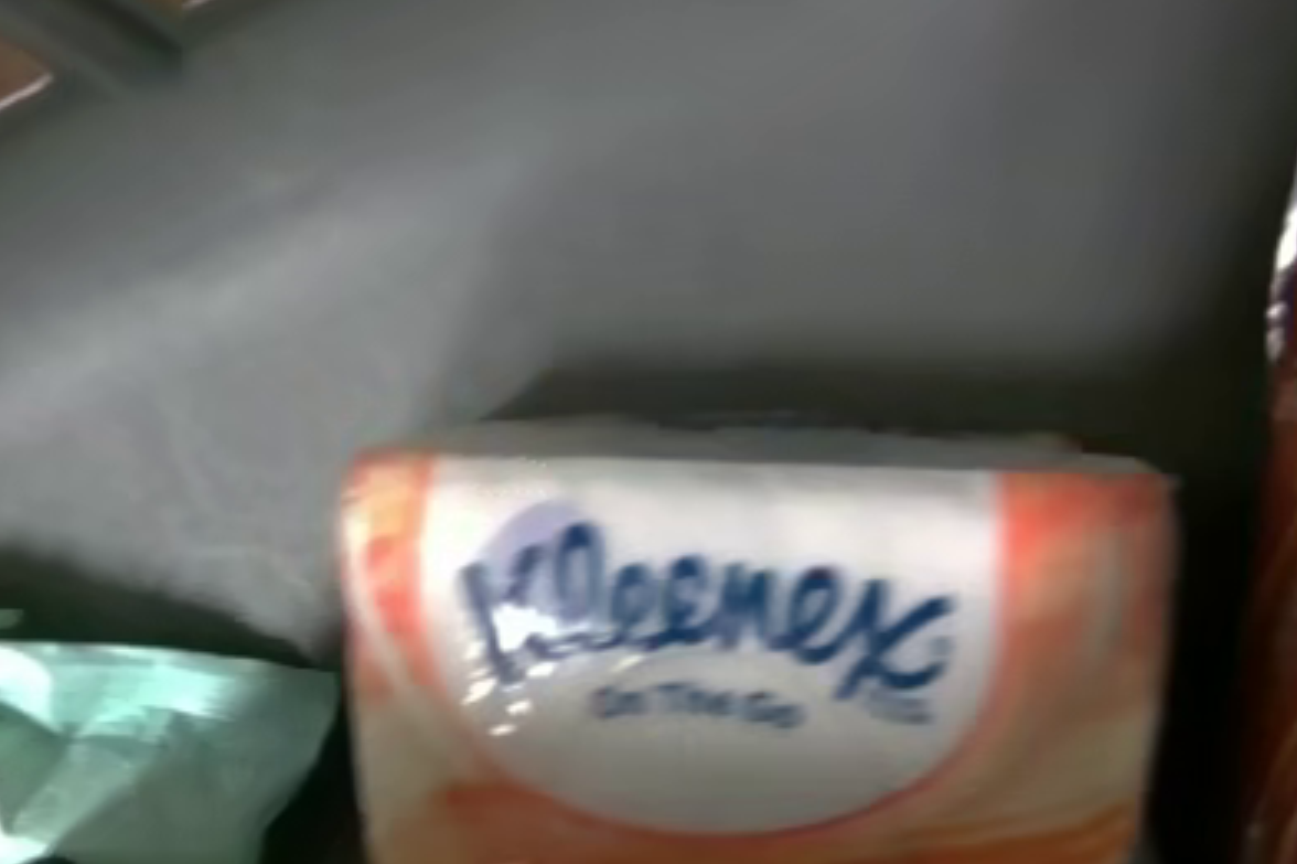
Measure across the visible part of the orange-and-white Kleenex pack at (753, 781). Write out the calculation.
Real span ≈ 5.2 cm
Edges: (362, 781), (1143, 781)
Span in pixels = 1143 - 362 = 781 px
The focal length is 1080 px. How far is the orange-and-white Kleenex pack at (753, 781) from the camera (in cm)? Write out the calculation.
Distance = focal length × real span / span in pixels = 1080 × 5.2 / 781 = 7.2 cm
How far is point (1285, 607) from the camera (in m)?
0.082
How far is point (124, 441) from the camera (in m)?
0.102
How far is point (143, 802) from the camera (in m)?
0.096
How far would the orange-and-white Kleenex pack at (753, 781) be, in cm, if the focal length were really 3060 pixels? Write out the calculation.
Distance = focal length × real span / span in pixels = 3060 × 5.2 / 781 = 20.4 cm
